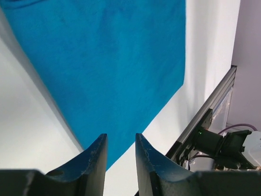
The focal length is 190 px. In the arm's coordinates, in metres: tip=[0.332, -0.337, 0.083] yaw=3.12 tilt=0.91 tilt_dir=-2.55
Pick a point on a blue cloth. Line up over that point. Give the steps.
Blue cloth: pixel (111, 62)
Going straight down, the gripper lands at: (75, 116)
Gap right in the picture ≈ 0.049 m
Gap up in the picture ≈ 0.049 m
Picture right, in the arm's axes = (cos(yaw), sin(yaw)) = (cos(3.12), sin(3.12)) = (-1.000, 0.022)
Picture up, in the arm's axes = (-sin(yaw), cos(yaw)) = (-0.022, -1.000)
Move = gap right × picture right + gap up × picture up = 0.049 × (-1.000, 0.022) + 0.049 × (-0.022, -1.000) = (-0.050, -0.048) m
Target = tip + move = (0.332, -0.337) + (-0.050, -0.048) = (0.282, -0.385) m
Length of the move = √((-0.050)² + (-0.048)²) = 0.069 m
Lined up before the move (within 0.02 m)? 0.069 ≥ 0.02, so no
